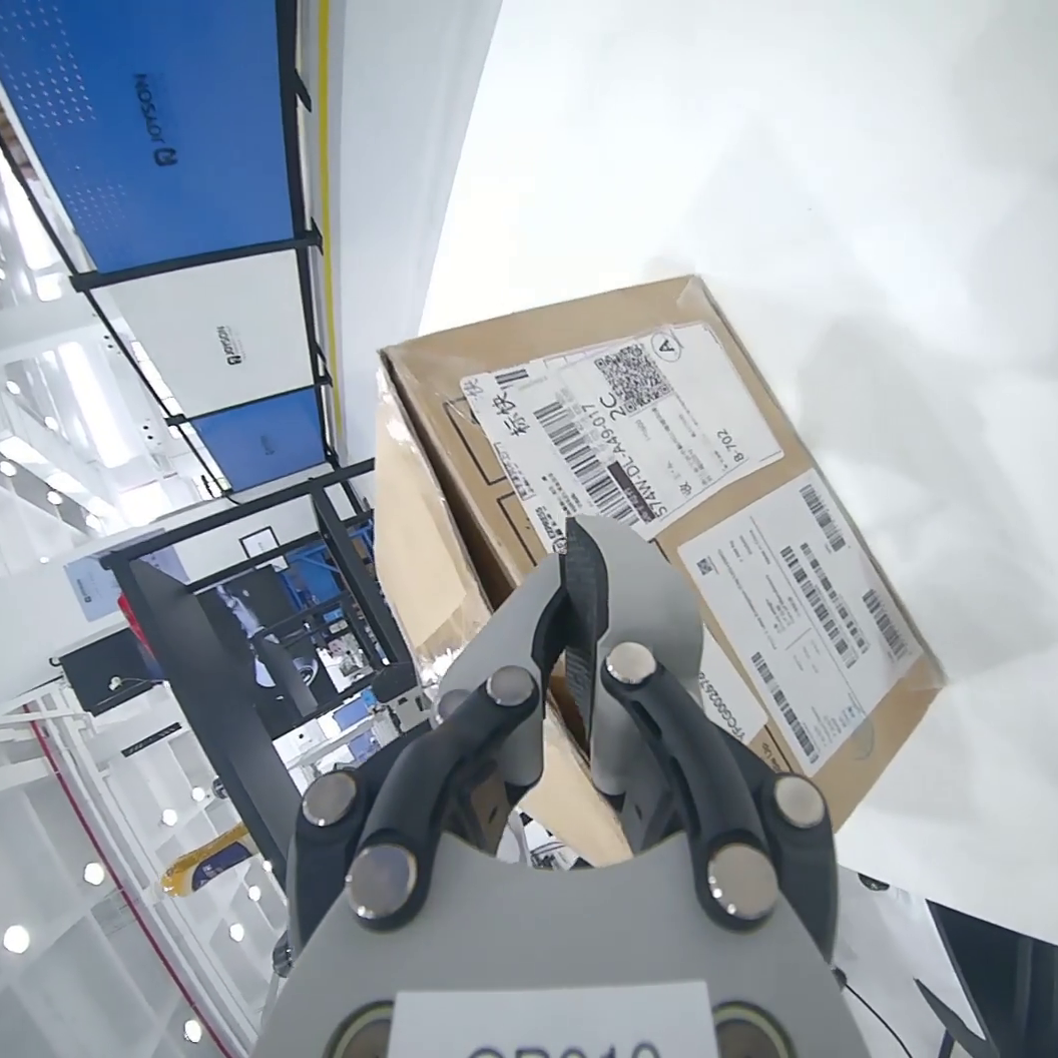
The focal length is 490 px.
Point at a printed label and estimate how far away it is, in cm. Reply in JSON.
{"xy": [783, 574], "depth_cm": 21.9}
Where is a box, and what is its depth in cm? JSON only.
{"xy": [627, 406], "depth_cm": 20.7}
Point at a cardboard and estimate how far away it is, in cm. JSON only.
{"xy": [427, 369], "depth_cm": 17.5}
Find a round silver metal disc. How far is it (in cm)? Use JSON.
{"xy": [739, 872], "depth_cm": 6.1}
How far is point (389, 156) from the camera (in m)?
1.645
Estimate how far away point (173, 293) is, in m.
2.352
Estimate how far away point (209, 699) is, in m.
0.886
